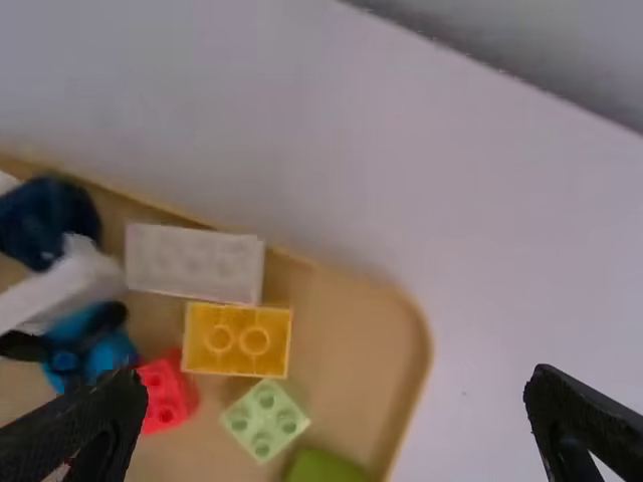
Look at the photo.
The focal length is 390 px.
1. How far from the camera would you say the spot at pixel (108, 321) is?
18.4 centimeters
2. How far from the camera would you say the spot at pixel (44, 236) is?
17.0 centimeters
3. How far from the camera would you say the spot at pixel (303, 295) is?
21.1 centimeters
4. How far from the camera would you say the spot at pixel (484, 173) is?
22.1 centimeters
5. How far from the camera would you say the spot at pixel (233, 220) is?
20.9 centimeters
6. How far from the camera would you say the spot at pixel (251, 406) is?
19.0 centimeters
